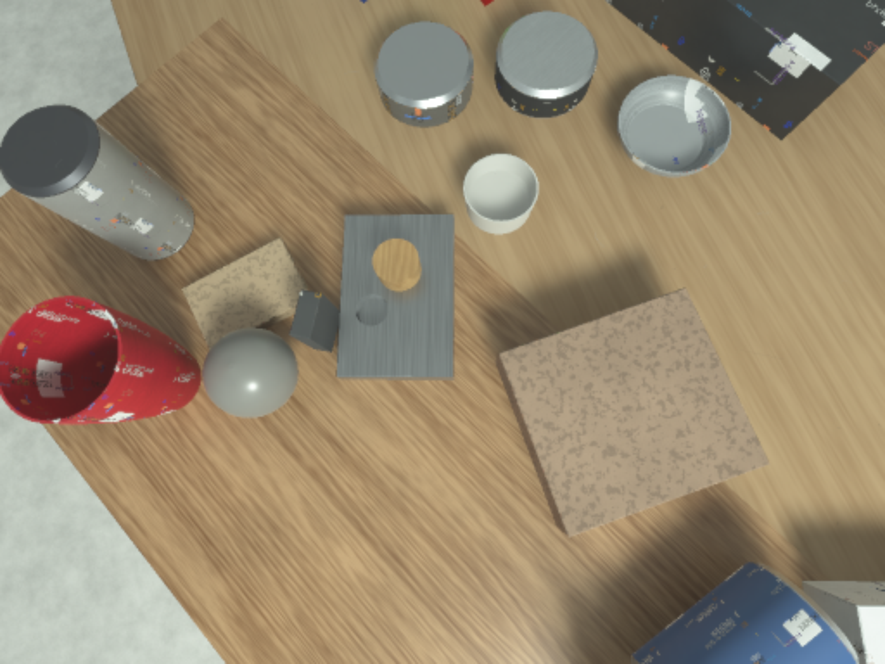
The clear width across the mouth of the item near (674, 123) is 88 millimetres.
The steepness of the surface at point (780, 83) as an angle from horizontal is 90 deg.
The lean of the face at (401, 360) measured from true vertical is 90 deg.
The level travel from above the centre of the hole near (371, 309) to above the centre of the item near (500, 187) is 142 millimetres.
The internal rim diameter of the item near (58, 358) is 73 millimetres.
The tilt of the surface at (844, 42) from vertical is 90 deg.
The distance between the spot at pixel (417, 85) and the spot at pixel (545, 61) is 108 millimetres.
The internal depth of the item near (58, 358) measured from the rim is 109 millimetres.
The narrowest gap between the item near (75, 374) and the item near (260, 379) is 16 millimetres.
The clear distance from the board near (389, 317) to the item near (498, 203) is 13 millimetres.
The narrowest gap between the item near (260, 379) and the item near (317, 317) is 9 millimetres.
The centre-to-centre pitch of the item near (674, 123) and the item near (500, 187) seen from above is 155 millimetres.
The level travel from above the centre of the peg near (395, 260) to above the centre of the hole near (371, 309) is 39 millimetres.
